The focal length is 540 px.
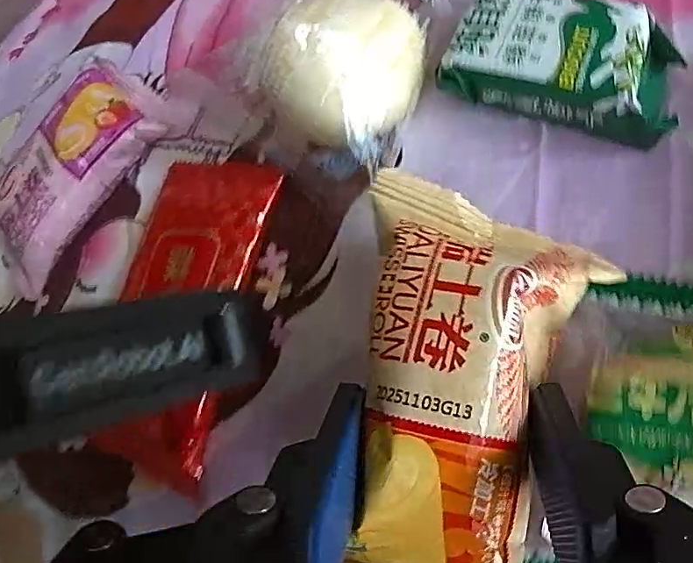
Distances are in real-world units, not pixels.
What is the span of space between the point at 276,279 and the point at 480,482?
3.95 inches

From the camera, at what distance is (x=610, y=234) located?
138 millimetres

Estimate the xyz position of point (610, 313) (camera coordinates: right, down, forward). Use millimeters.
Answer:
(67, 9, 126)

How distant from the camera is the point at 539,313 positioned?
10.3 cm

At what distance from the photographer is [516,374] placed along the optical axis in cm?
10.1

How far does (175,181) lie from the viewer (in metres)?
0.205

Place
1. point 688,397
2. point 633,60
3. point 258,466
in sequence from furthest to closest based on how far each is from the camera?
1. point 258,466
2. point 633,60
3. point 688,397

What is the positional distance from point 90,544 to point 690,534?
0.301 feet

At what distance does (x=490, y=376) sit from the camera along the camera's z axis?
0.323 feet

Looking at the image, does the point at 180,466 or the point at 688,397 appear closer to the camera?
the point at 688,397

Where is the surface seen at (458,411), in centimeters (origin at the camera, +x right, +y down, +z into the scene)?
(2.1, 2.5, 9.9)

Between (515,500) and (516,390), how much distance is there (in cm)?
2.4

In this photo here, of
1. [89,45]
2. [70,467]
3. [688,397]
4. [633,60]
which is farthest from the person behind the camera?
[89,45]

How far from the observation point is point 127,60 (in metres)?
0.257

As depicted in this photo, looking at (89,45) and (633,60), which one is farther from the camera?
(89,45)

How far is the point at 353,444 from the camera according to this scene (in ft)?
0.337

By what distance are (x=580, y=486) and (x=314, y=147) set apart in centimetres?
13.4

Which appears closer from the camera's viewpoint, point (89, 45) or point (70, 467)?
point (70, 467)

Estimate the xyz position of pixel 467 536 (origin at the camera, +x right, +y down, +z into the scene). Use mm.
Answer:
(23, 52, 98)

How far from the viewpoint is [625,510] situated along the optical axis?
0.227 feet

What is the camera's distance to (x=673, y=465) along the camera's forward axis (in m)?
0.093

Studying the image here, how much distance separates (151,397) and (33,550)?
0.517 feet

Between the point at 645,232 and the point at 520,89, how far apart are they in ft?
0.186
